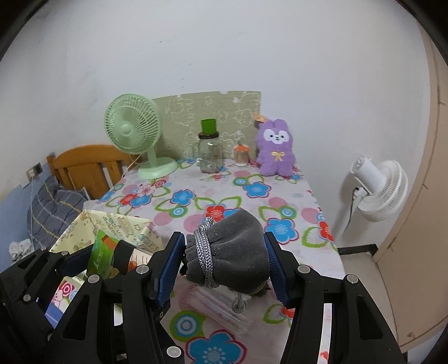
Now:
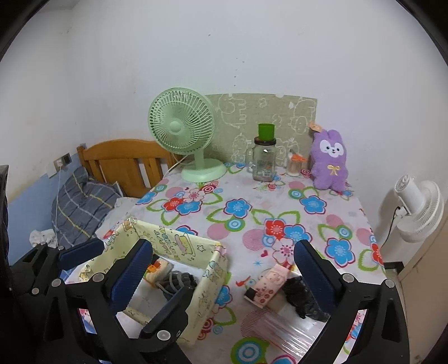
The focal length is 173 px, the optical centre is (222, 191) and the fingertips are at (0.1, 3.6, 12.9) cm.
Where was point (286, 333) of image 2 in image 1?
[219, 306]
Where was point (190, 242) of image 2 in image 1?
[129, 222]
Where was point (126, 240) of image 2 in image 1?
[84, 229]
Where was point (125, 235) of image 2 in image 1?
[82, 224]
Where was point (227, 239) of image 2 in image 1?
[169, 224]
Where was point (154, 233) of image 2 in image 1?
[103, 219]
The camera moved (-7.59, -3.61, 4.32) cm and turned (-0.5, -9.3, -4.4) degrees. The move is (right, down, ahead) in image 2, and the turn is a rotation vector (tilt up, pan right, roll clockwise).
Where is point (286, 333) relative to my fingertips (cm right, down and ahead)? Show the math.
Match in image 1: (219, 306)
Lens distortion: too large to triangulate
Depth by eye ~ 17.5 cm
Right of the camera ~ 9.2 cm
Down from the camera ~ 20.5 cm
Offset = (right, down, depth) - fingertips = (9.2, 20.5, 17.5) - (0.1, 3.6, 12.9) = (9.1, 16.9, 4.6) cm
Between the fingers? no
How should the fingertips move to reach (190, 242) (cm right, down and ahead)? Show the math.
Match in image 1: (129, 222)
Lens distortion: too large to triangulate
Depth by eye ~ 25.8 cm
Right of the camera ~ -4.9 cm
Down from the camera ~ 7.9 cm
Offset = (right, down, depth) - fingertips = (-4.9, 7.9, 25.8) - (0.1, 3.6, 12.9) = (-5.0, 4.3, 12.9) cm
Between the fingers? no
